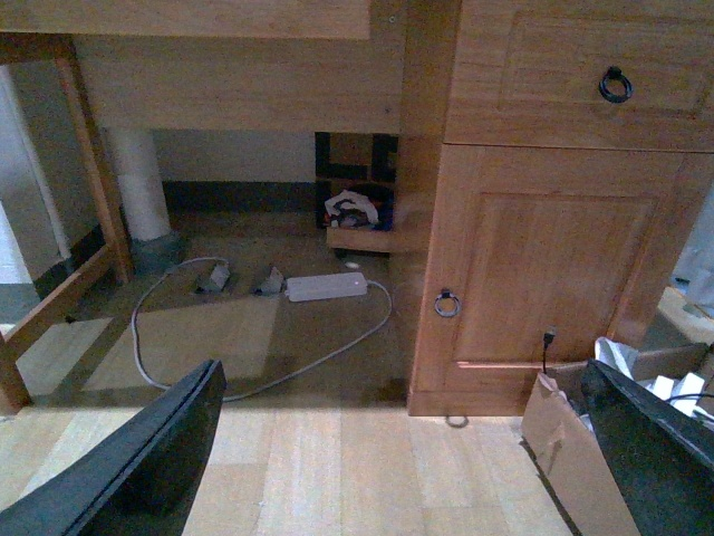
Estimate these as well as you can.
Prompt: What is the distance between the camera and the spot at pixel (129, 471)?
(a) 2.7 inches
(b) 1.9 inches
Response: (a) 2.7 inches

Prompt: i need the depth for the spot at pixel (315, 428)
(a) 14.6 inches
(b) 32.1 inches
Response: (b) 32.1 inches

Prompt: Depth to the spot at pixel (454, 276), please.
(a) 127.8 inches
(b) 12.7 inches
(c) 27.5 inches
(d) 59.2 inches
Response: (c) 27.5 inches

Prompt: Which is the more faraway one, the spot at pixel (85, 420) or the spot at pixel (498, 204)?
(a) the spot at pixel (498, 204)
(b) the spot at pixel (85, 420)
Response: (b) the spot at pixel (85, 420)

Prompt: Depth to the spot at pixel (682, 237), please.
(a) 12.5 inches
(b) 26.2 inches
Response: (b) 26.2 inches

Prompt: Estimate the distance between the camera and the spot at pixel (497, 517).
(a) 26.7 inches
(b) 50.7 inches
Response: (a) 26.7 inches

